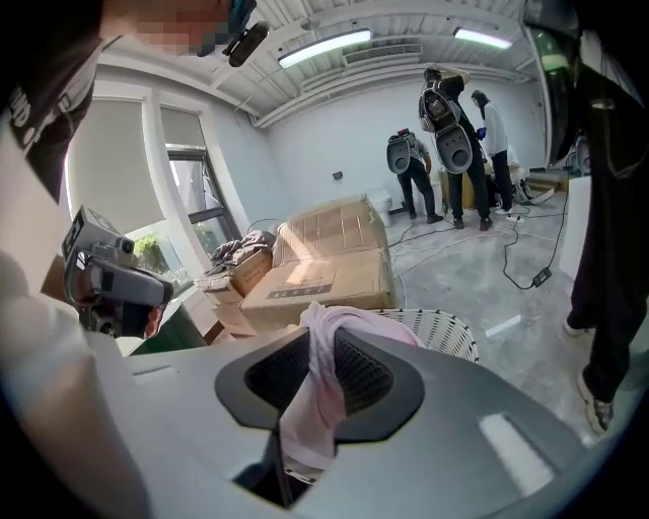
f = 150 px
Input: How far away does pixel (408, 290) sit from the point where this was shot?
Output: 0.93 m.
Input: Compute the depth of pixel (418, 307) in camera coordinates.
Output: 0.78 m.
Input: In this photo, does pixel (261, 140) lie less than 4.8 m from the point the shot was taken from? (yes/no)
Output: Yes.
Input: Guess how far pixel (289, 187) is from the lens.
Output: 2.90 m.
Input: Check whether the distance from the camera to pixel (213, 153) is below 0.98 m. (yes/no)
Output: No.
